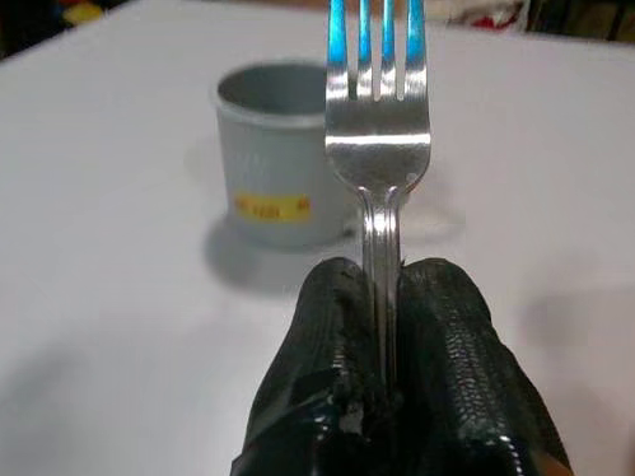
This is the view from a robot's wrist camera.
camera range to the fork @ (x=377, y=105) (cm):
12
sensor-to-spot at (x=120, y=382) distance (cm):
21
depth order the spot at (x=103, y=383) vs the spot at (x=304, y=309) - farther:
spot at (x=103, y=383)
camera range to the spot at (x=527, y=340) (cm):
23
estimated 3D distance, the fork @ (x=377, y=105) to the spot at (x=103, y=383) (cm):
16
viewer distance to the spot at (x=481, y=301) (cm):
8
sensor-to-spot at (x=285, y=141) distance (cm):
22
